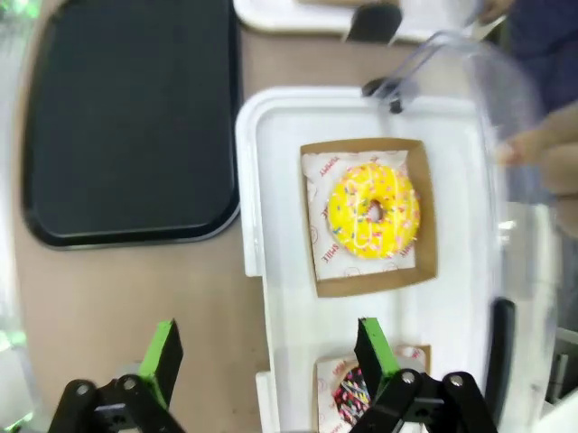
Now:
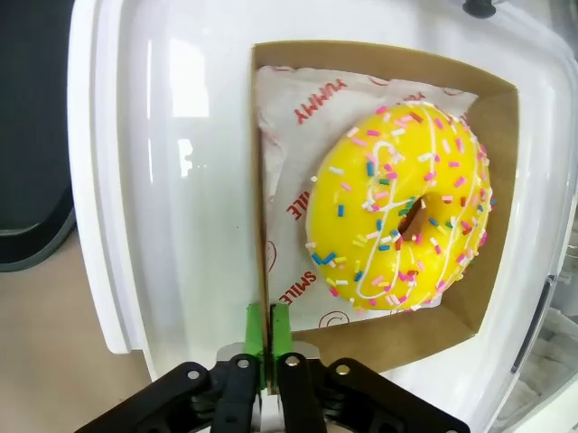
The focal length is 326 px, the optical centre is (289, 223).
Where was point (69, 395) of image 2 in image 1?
[201, 328]
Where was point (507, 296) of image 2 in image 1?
[472, 266]
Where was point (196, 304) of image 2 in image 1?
[287, 257]
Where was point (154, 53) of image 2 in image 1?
[268, 146]
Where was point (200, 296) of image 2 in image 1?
[289, 253]
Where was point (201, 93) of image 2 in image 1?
[288, 162]
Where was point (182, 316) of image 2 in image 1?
[280, 264]
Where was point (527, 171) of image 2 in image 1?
[463, 185]
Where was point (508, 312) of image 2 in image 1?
[478, 279]
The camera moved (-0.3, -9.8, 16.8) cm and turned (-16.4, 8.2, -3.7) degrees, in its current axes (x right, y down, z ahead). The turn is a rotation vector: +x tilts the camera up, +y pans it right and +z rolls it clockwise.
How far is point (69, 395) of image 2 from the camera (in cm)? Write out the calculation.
In image 1: (201, 328)
Lens distortion: too large to triangulate
Depth: about 15.1 cm
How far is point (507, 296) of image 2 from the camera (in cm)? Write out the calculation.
In image 1: (472, 266)
Lens distortion: too large to triangulate
Depth: about 21.4 cm
